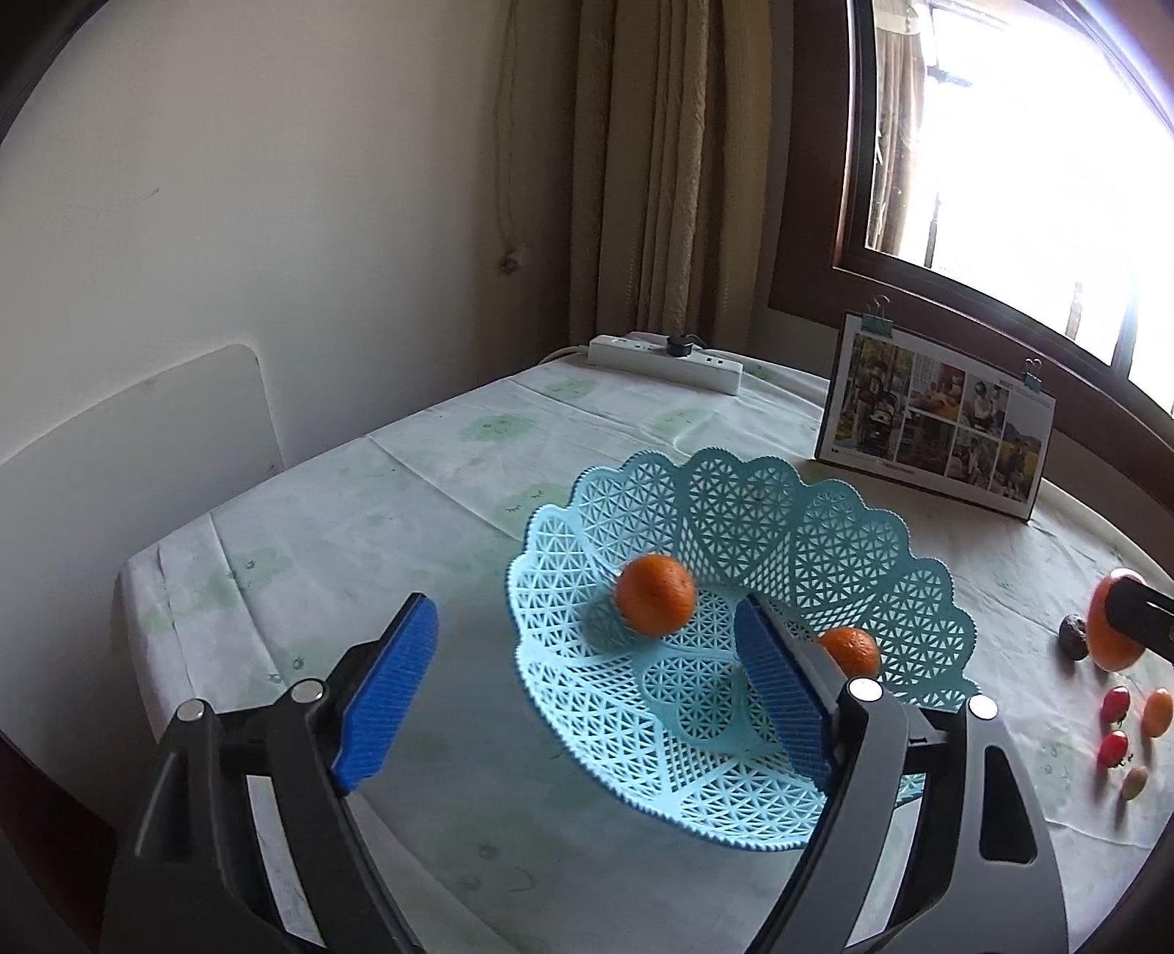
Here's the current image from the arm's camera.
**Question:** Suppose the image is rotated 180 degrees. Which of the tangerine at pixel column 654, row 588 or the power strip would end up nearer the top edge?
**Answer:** the tangerine

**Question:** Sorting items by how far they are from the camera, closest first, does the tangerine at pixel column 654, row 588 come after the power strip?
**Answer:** no

